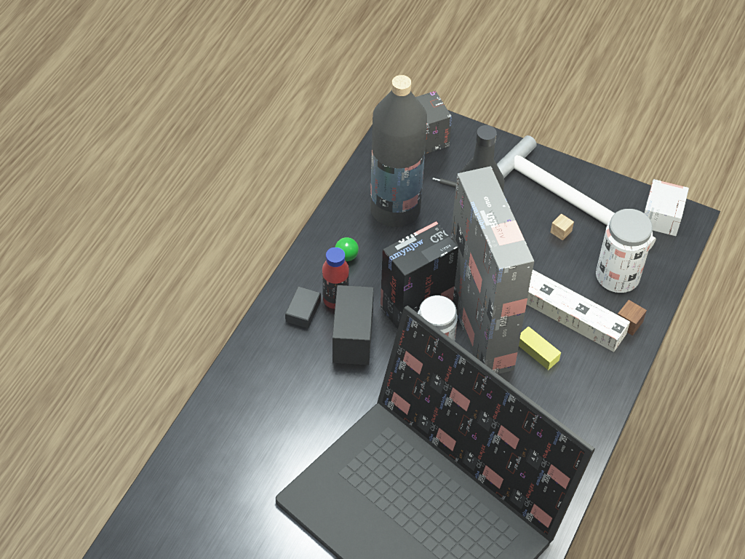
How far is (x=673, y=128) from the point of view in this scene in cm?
351.5

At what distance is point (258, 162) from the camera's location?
342.5 centimetres

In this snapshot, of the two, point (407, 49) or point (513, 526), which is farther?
point (407, 49)

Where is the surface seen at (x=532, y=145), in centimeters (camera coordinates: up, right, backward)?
(23.9, 28.5, -252.9)

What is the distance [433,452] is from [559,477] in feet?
0.771

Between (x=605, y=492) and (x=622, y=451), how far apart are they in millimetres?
106

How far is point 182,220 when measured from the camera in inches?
130.53

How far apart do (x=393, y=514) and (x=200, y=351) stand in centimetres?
109.5

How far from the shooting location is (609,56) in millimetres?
3659

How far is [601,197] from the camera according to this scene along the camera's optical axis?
8.160 ft

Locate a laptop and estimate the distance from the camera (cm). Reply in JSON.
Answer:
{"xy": [441, 464], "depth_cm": 215.6}

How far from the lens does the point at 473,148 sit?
8.363ft

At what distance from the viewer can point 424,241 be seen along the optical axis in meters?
2.221

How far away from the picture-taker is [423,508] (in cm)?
211.1

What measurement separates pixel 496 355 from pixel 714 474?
36.94 inches

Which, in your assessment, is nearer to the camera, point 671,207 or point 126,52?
point 671,207

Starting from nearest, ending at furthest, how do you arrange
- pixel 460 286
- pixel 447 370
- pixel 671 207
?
1. pixel 447 370
2. pixel 460 286
3. pixel 671 207

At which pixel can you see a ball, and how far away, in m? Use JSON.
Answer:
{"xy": [348, 248], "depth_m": 2.365}

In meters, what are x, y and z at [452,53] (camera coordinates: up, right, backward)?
(0.584, 0.208, -3.655)
